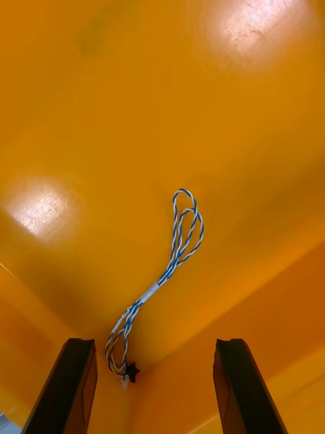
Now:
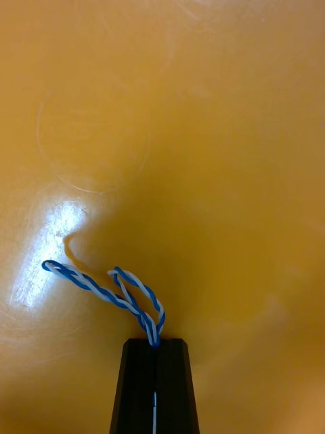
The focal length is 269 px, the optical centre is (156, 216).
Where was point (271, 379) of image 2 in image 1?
[193, 280]
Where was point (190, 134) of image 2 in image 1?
[194, 150]
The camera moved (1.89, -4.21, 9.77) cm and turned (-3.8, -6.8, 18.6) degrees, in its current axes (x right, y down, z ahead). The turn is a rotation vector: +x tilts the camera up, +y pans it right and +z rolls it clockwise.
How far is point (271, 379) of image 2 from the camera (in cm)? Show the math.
In image 1: (193, 280)
Lens distortion: small
Without the rotation = (193, 280) rotated by (3.8, 6.8, -18.6) degrees = (241, 243)
Shift in y = 243 - 379 = -136 px
Pixels from centre = 243 - 216 = 27 px
Depth = (focal length × move down - pixels from centre × move ahead) / shift = (269 × (-4.21) - 27 × 9.77) / (-136) = (-1132.49 - 263.79) / (-136) = -1396.28 / (-136) = 10.3 cm
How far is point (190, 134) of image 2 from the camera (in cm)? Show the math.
In image 1: (194, 150)
Lens distortion: small
Without the rotation = (194, 150) rotated by (3.8, 6.8, -18.6) degrees = (201, 115)
Shift in y = 115 - 134 = -19 px
Pixels from centre = 115 - 216 = -101 px
Depth = (focal length × move down - pixels from centre × move ahead) / shift = (269 × (-4.21) - (-101) × 9.77) / (-19) = (-1132.49 - (-986.77)) / (-19) = -145.72 / (-19) = 7.7 cm
